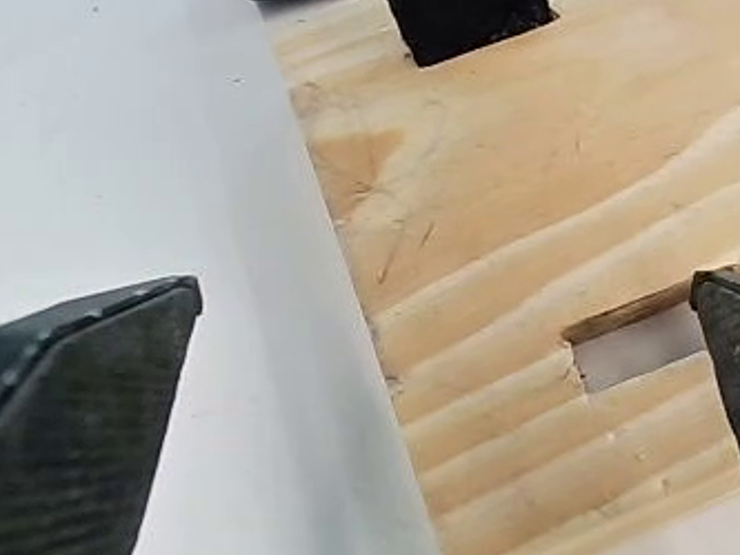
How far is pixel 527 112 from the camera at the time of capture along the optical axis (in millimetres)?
139

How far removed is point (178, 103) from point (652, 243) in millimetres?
148

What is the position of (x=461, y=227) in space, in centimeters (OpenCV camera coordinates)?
(1.8, -1.0, 13.0)

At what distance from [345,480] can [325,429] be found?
1.2 cm

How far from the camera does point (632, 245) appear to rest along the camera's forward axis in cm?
12.0

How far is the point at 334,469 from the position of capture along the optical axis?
14.3cm

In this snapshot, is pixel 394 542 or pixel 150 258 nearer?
pixel 394 542

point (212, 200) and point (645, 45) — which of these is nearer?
point (645, 45)

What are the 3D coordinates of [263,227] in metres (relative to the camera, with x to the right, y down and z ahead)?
(-0.027, -0.013, 0.179)

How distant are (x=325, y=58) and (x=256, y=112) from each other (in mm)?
44

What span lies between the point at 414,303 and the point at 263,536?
0.057 m

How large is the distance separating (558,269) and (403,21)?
0.072m

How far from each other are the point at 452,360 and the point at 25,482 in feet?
0.231

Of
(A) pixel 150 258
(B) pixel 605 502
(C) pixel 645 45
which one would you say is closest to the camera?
(B) pixel 605 502

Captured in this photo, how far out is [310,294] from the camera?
0.543 ft

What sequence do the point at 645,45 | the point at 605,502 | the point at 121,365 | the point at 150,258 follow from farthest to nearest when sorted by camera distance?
the point at 150,258, the point at 645,45, the point at 605,502, the point at 121,365

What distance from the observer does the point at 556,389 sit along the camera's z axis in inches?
4.54

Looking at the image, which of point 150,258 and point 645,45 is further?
point 150,258

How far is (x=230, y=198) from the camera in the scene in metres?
0.186

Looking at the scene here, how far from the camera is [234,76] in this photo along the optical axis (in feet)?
0.688

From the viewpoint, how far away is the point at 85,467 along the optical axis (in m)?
0.075

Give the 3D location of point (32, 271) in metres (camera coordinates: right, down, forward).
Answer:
(-0.088, -0.002, 0.187)

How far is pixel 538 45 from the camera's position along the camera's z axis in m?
0.148
